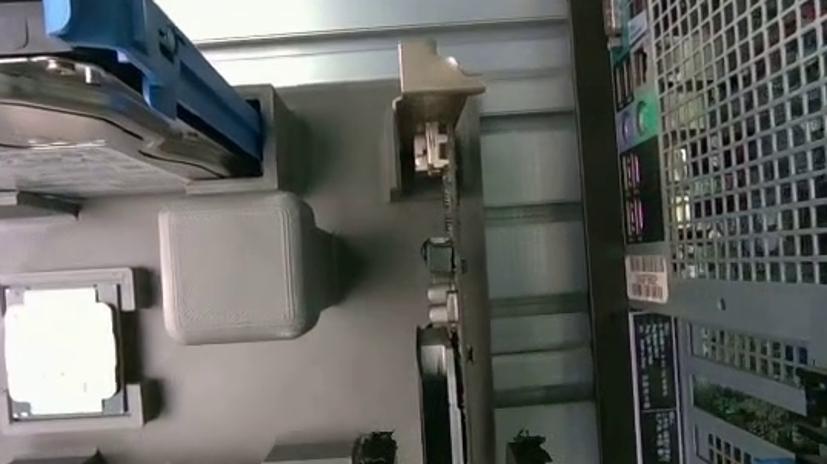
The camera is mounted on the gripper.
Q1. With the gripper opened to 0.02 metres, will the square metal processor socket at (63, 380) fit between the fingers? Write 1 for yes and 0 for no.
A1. 0

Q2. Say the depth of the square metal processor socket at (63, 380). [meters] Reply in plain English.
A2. Looks like 0.239 metres.

